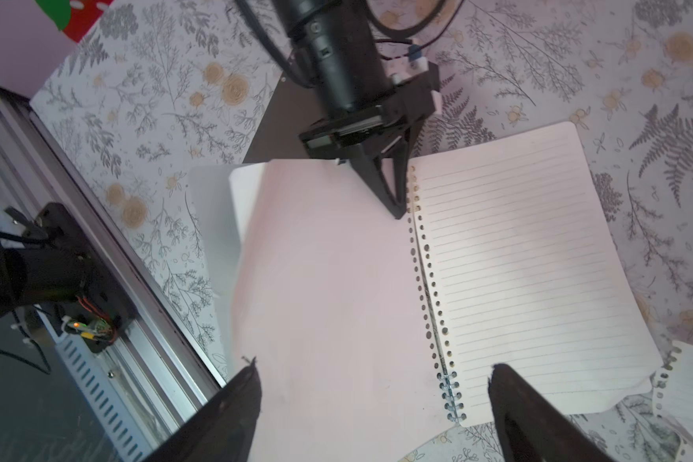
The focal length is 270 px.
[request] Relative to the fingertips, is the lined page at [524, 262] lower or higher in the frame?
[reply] Higher.
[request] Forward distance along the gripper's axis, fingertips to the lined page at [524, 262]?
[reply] Approximately 17.2cm.
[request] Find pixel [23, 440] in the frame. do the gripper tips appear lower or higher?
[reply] Higher.
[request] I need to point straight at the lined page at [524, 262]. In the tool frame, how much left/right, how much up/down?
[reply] 15.5cm to the right, then 6.2cm down.
